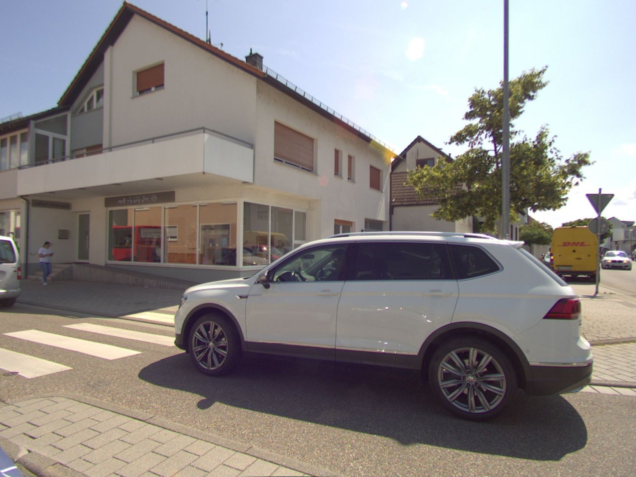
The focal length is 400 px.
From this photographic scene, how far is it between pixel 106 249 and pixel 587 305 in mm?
17487

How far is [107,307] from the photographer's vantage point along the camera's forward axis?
974cm

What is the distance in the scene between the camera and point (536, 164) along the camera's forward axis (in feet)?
25.6

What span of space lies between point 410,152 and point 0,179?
27.1 m

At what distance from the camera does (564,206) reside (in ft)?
25.6

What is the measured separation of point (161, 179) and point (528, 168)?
32.4 feet

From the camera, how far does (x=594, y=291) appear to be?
3.45 m

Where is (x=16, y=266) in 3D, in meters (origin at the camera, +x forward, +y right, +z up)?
(9.05, -7.24, -0.65)

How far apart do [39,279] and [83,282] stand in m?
1.53

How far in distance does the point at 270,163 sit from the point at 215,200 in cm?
231

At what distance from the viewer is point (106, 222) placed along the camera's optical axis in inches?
657

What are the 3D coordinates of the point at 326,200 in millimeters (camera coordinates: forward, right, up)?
(17082, 341, 1597)

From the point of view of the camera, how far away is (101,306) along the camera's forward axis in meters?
9.79

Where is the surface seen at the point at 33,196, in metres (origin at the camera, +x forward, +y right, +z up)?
(16.39, -12.34, 1.79)

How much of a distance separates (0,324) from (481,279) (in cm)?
838

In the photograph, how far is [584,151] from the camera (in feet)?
29.6

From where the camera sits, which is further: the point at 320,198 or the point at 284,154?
the point at 320,198

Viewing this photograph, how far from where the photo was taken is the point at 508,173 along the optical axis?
8216 mm

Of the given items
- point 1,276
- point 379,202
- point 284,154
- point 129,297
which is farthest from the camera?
point 379,202

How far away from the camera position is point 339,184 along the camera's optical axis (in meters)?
18.1

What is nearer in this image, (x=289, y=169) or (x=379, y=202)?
(x=289, y=169)

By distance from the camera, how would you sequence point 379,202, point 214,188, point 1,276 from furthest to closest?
1. point 379,202
2. point 214,188
3. point 1,276

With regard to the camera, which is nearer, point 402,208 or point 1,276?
point 1,276
